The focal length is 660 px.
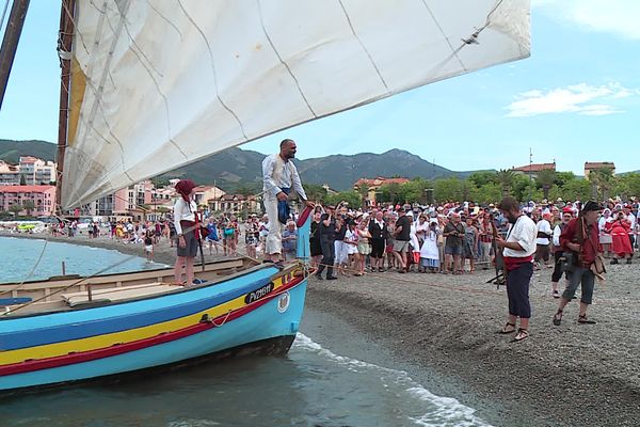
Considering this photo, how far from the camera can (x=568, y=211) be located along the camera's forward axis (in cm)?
1853

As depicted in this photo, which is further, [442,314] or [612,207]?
[612,207]

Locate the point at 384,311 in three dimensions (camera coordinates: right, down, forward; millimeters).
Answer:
(1278, 1933, 12977)

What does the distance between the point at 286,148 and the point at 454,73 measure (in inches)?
112

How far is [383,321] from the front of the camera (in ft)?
40.8

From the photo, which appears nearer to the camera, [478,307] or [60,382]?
[60,382]

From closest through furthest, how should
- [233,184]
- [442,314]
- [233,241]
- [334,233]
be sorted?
[233,184], [442,314], [334,233], [233,241]

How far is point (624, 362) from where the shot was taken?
7504 mm

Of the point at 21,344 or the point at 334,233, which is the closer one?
the point at 21,344

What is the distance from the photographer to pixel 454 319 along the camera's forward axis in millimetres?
10844

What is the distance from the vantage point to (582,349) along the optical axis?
8094 millimetres

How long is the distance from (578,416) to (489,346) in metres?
2.44

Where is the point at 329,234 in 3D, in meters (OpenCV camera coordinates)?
(0.24, 0.55, 17.20)

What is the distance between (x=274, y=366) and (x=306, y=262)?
1.59m

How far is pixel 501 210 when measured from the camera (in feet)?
29.7

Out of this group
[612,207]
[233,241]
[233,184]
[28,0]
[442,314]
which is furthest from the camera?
[233,241]

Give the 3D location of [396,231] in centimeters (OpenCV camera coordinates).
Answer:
(212, 49, 1822)

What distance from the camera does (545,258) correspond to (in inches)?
749

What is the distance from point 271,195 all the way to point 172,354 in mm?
2403

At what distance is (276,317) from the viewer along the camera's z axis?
30.2ft

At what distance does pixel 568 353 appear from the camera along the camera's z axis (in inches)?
316

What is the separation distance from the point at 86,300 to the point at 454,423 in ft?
15.7

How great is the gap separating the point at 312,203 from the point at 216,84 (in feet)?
9.07
